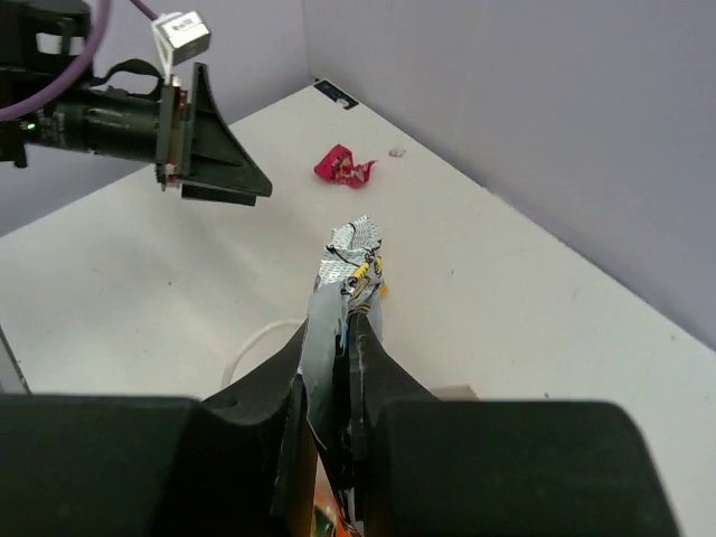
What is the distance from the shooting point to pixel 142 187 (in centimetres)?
74.2

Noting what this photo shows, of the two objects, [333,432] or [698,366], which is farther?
[698,366]

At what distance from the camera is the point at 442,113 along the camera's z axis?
2.411 ft

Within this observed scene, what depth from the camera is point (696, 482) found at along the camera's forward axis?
0.484 m

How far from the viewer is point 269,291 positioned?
24.59 inches

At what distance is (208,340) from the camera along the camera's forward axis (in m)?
0.581

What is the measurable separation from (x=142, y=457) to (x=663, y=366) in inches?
26.71

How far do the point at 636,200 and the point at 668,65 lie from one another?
166mm

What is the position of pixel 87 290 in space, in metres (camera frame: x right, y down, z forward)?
(-0.390, 0.022, 0.625)

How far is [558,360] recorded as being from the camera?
566mm

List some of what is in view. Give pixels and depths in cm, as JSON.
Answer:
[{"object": "small pink-red packet", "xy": [342, 168], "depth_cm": 74.4}, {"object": "crinkled silver-and-yellow foil packet", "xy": [356, 252], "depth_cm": 14.0}]

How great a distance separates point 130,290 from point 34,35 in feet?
1.251

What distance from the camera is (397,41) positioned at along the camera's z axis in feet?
2.355

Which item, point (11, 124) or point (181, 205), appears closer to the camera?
point (11, 124)

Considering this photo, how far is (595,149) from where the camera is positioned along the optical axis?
0.562 m

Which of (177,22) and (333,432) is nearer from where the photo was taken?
(333,432)

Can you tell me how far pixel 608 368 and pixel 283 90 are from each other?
790mm

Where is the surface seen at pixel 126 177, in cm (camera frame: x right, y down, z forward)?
(-40.2, -17.0, 75.6)
